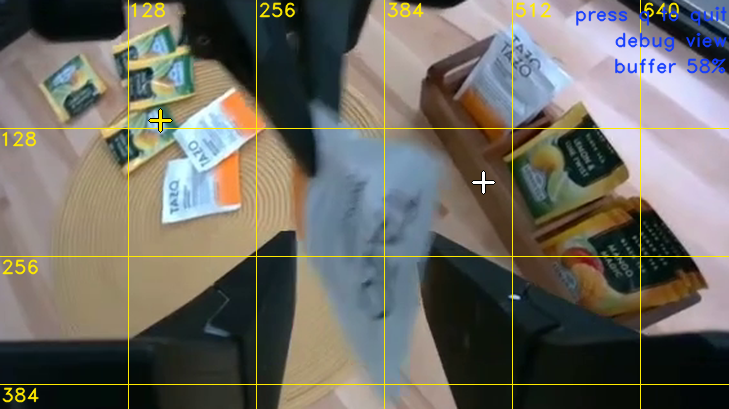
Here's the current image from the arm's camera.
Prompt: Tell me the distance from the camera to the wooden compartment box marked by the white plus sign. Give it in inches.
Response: 13.3 inches

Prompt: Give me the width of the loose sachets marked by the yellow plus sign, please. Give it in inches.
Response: 2.8 inches

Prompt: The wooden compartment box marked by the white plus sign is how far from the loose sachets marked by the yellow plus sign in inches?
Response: 13.0 inches

